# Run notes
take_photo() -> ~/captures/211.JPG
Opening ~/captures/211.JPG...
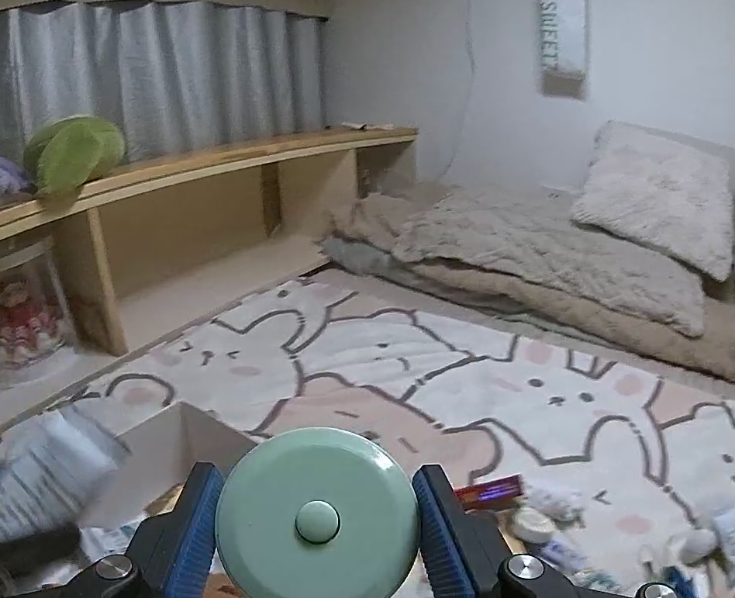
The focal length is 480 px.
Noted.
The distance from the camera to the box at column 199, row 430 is 0.46 m.
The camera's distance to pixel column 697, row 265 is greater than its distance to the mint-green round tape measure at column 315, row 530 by 0.74 m.
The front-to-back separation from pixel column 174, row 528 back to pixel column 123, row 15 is 0.76 m.
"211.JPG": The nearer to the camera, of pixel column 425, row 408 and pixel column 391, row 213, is pixel column 425, row 408.
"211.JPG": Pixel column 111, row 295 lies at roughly 0.66 m from the camera.
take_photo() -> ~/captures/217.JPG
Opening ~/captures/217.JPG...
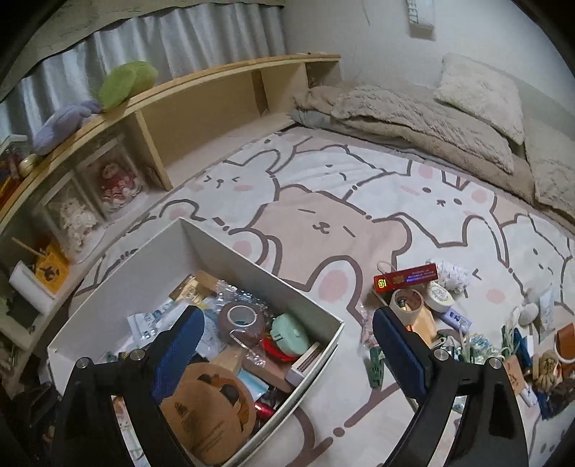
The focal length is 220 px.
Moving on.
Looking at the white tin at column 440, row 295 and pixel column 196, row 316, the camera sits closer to pixel column 196, row 316.
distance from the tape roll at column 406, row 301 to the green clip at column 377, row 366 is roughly 0.09 m
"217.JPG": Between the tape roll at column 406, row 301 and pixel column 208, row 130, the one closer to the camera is the tape roll at column 406, row 301.
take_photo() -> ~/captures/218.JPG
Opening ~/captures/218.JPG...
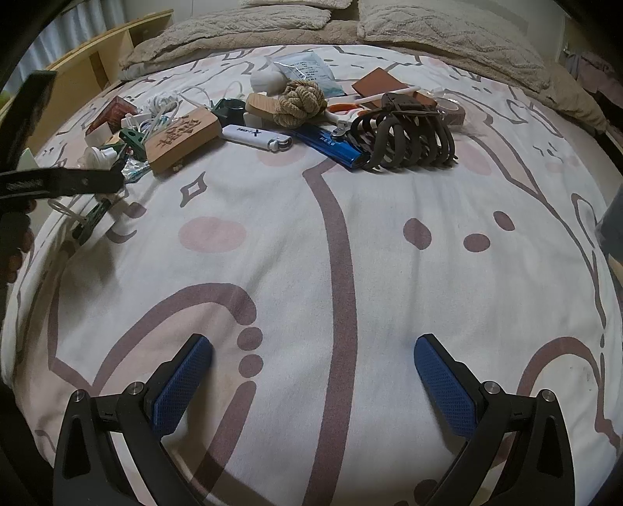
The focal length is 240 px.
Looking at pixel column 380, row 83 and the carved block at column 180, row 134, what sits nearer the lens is the carved block at column 180, row 134.
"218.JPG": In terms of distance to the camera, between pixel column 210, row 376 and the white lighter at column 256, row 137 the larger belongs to the white lighter at column 256, row 137.
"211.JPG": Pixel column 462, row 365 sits 0.77 m from the camera.
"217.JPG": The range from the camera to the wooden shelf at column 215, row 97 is 0.72 m.
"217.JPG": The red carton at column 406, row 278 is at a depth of 0.26 m.
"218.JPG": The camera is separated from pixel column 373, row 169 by 0.16 m.
